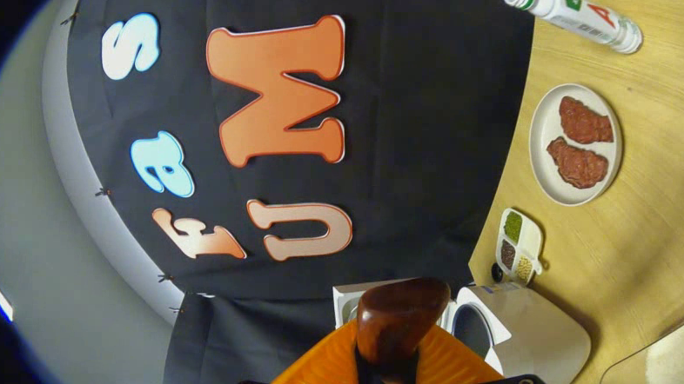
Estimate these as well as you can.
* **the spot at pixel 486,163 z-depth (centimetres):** 67.7
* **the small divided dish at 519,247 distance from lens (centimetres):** 50.0
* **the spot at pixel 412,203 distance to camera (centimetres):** 77.6
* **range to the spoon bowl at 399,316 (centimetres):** 8.0
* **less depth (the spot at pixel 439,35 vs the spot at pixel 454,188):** spot at pixel 439,35
